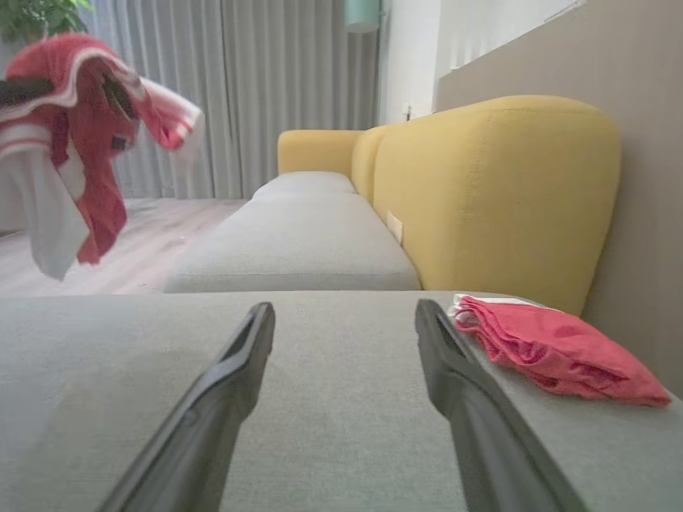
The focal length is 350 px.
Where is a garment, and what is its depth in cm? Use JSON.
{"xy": [24, 155], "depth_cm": 24.6}
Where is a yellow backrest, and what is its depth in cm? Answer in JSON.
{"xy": [499, 169], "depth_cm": 60.4}
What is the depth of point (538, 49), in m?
0.905
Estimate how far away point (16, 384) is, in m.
0.309
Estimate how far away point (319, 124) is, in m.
3.700
